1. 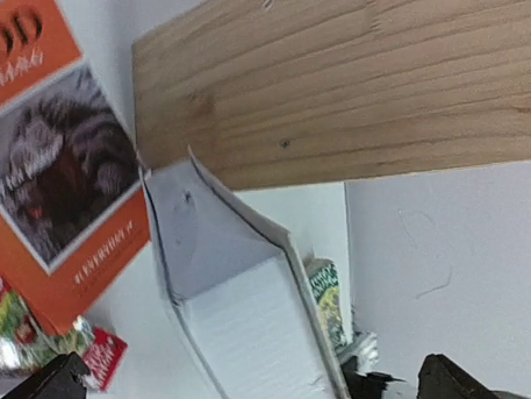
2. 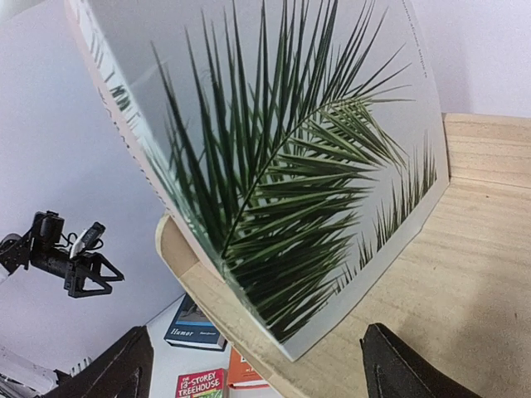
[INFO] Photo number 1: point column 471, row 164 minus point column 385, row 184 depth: -0.633 m
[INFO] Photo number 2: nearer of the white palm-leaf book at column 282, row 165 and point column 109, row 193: The white palm-leaf book at column 282, row 165
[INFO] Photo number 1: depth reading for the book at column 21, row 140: 0.279 m
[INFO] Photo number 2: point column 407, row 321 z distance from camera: 0.121 m
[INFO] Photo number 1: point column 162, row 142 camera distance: 0.420 m
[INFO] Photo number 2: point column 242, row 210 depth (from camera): 0.097 m
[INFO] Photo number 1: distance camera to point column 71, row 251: 0.315 m
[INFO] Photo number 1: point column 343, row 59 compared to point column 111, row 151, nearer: Point column 343, row 59
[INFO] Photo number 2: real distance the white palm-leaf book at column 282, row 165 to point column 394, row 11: 0.115 m
